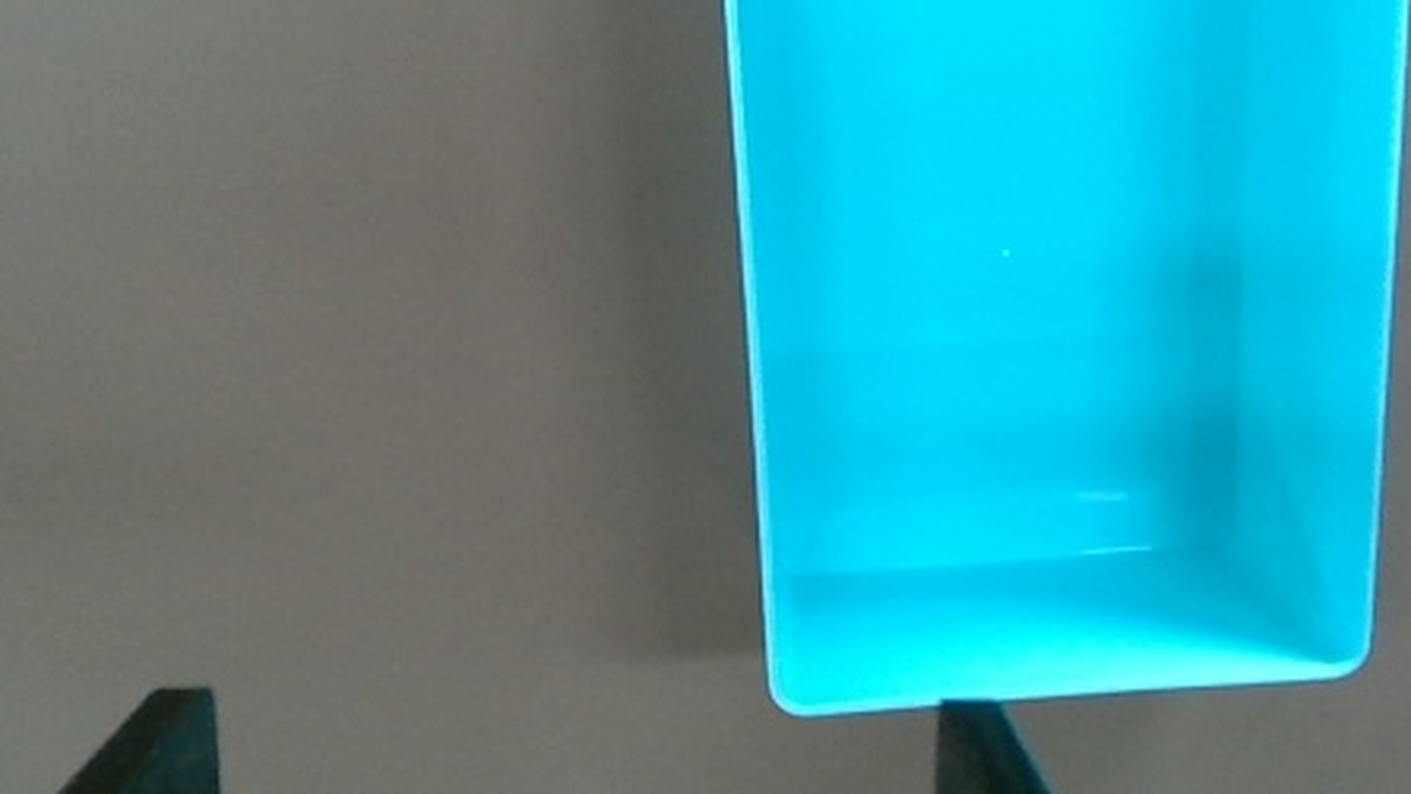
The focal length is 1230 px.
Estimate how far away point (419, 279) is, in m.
0.559
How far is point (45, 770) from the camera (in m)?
0.616
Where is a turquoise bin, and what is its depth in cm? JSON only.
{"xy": [1064, 118], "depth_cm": 54.1}
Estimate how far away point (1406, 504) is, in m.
0.581
